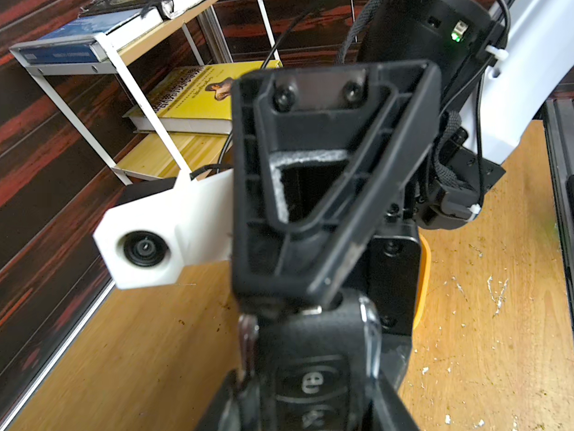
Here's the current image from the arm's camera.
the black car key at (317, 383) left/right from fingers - right by 0.4 centimetres
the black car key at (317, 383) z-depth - 7.6 centimetres
